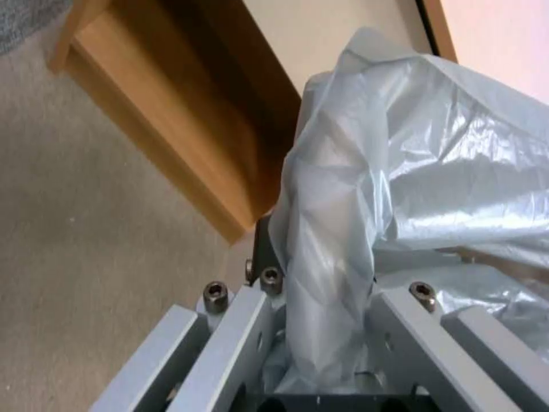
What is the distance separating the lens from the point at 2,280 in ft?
0.963

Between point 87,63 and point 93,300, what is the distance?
241 mm

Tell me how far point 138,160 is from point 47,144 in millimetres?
118

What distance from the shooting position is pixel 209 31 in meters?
0.591

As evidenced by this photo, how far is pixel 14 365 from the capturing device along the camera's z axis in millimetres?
284

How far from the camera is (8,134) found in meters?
0.331

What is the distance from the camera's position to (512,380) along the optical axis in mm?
67

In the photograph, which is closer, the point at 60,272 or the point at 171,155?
the point at 60,272

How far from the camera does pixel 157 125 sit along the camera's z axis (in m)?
0.423

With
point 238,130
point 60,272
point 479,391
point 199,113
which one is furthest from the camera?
point 238,130

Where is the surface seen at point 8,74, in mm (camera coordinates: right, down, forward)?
(-336, -123, 347)

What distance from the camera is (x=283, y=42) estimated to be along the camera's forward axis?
0.316 metres

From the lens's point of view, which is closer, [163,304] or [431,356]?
[431,356]

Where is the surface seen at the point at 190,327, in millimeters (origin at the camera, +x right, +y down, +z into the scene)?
(-26, 27, 83)

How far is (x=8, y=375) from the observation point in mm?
279

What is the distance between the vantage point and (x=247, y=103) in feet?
2.083

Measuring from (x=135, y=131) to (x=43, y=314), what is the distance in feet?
0.733

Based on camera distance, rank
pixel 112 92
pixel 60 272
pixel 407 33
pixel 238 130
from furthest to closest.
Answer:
pixel 238 130
pixel 112 92
pixel 60 272
pixel 407 33

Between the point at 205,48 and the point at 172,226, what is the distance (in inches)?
11.12

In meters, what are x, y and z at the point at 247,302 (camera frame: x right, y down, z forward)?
(-0.009, 0.023, 0.088)

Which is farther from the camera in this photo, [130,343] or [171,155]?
[171,155]

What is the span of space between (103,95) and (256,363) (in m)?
0.437

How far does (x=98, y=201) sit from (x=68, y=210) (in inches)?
1.44
